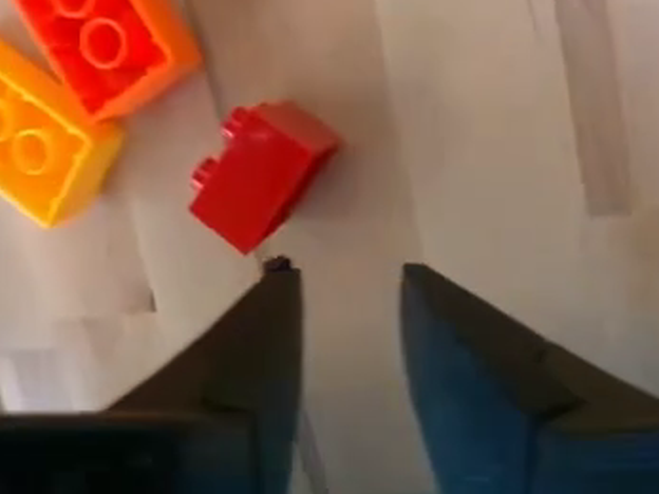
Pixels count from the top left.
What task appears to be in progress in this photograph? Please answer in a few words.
Picking up toy bricks
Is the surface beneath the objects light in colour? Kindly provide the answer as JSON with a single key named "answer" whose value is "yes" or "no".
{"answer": "yes"}
Are my finger tips less than 110 mm off from the small red block near (263, 173)? Write 1 for yes and 0 for no.
1
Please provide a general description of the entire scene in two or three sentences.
Three plastic toy bricks, coloured red, orange-red and yellow-orange, rest on a pale surface with a wood-like appearance. The red brick lies apart from the other two, which are close together at the upper left. Two dark gripper fingers extend into view from the bottom of the image.
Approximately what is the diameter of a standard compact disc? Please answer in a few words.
About 12 centimetres
